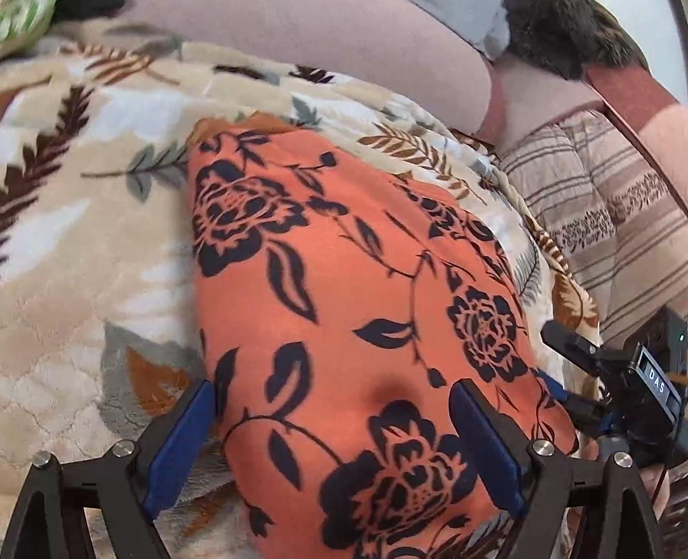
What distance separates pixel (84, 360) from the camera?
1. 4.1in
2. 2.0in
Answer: 1
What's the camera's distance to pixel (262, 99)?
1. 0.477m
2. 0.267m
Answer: 2
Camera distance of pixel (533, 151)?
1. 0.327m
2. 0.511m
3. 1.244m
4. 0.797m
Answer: 2
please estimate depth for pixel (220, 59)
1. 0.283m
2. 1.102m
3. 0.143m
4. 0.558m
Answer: 1
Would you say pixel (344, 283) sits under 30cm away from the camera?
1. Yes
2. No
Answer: 1
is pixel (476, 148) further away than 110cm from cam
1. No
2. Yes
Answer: 1
